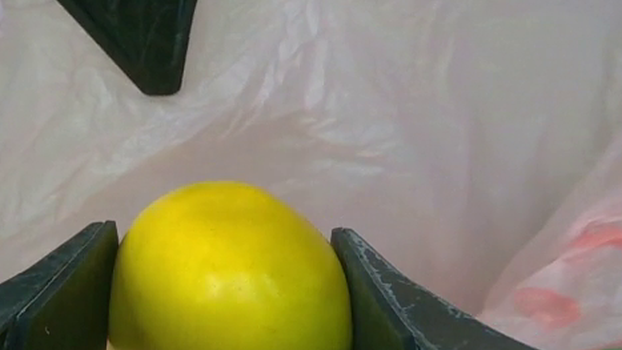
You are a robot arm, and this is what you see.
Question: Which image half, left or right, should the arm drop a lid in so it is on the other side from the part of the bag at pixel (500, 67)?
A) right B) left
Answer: B) left

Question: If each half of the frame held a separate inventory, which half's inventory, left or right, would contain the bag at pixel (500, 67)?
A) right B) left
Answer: A) right

